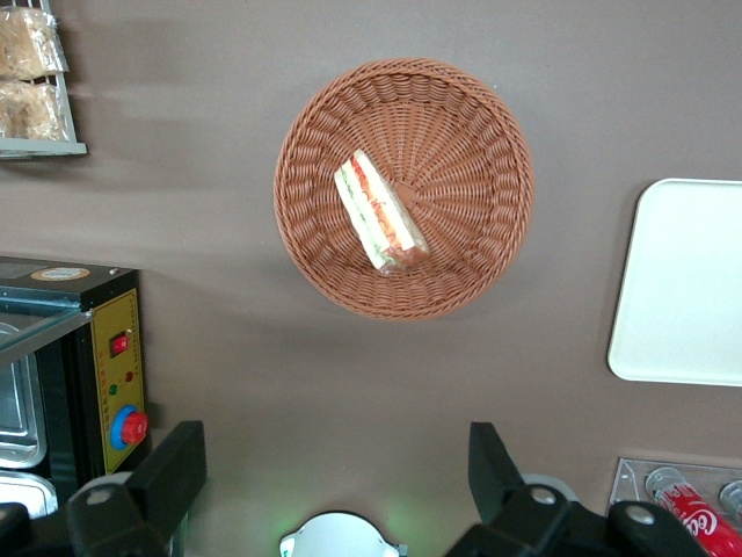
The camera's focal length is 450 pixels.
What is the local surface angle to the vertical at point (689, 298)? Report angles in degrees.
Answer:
Around 89°
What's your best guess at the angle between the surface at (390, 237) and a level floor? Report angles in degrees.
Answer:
Around 33°
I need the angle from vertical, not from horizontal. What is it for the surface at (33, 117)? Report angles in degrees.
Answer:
Around 82°
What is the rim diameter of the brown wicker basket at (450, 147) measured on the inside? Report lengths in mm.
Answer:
Around 273 mm
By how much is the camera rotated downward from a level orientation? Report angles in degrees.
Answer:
Around 75°
